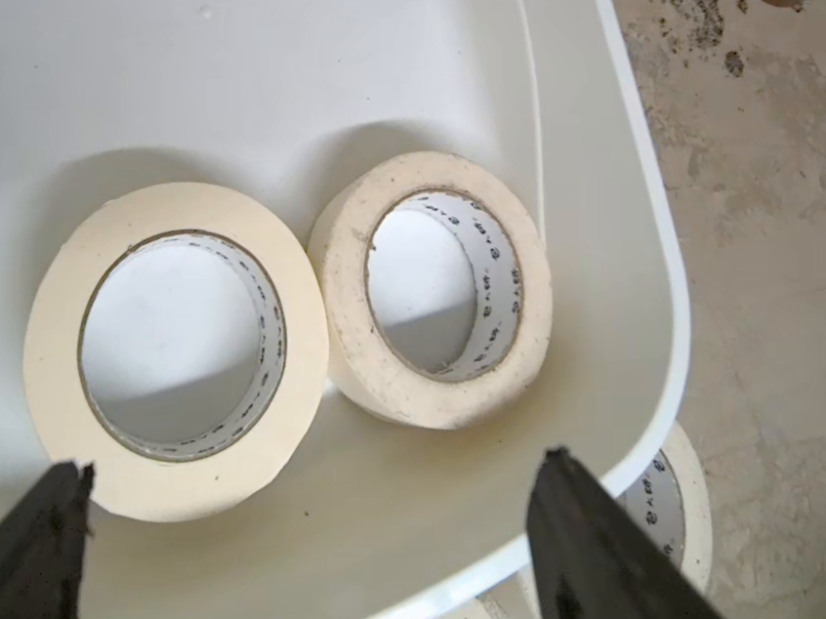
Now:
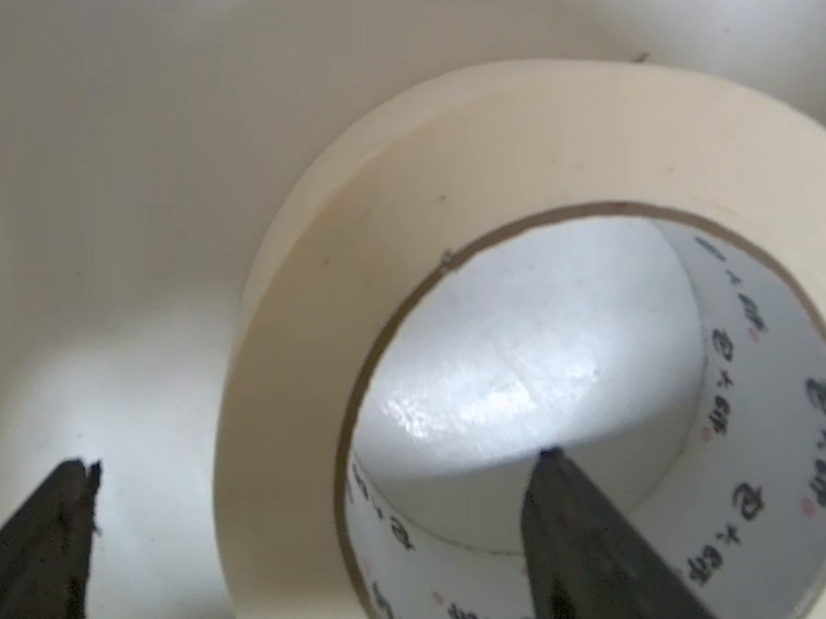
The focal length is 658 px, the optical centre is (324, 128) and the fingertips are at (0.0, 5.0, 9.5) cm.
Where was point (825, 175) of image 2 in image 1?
[269, 224]
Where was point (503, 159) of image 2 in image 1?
[154, 211]
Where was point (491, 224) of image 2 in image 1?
[148, 234]
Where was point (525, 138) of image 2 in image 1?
[163, 203]
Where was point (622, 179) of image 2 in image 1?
[198, 220]
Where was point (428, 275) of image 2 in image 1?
[122, 254]
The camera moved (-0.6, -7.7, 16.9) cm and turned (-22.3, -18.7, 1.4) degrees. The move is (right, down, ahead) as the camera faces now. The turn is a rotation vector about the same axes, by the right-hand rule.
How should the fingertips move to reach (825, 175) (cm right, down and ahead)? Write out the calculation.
In image 1: (269, 224)
Lens distortion: small
With the camera's turn undone = (269, 224) rotated by (22.3, 18.7, -1.4) degrees = (490, -41)
Parallax in x = 490 - 825 = -335 px
Pixels from centre = 490 - 324 = 166 px
Depth = (focal length * move right - pixels from centre * move ahead) / parallax = (658 * (-0.6) - 166 * 16.9) / (-335) = (-394.8 - 2805.4) / (-335) = -3200.2 / (-335) = 9.6 cm
Right of the camera = (x - centre x) * depth / focal length = (825 - 324) * 9.6 / 658 = 7.3 cm
Down from the camera = (y - centre y) * depth / focal length = (175 - 128) * 9.6 / 658 = 0.7 cm
From the fingertips = (right, down, depth) - fingertips = (7.3, 0.7, 9.6) - (0.0, 5.0, 9.5) = (7.3, -4.3, 0.1) cm
Is that point where the fingertips would close? no
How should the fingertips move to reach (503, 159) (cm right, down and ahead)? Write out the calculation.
In image 1: (154, 211)
Lens distortion: small
With the camera's turn undone = (154, 211) rotated by (22.3, 18.7, -1.4) degrees = (372, -49)
Parallax in y = -49 - 159 = -208 px
Pixels from centre = -49 - 128 = -177 px
Depth = (focal length * move down - pixels from centre * move ahead) / parallax = (658 * (-7.7) - (-177) * 16.9) / (-208) = (-5066.6 - (-2991.3)) / (-208) = -2075.3 / (-208) = 10.0 cm
Right of the camera = (x - centre x) * depth / focal length = (503 - 324) * 10.0 / 658 = 2.7 cm
Down from the camera = (y - centre y) * depth / focal length = (159 - 128) * 10.0 / 658 = 0.5 cm
From the fingertips = (right, down, depth) - fingertips = (2.7, 0.5, 10.0) - (0.0, 5.0, 9.5) = (2.7, -4.5, 0.5) cm
Is that point where the fingertips would close? no
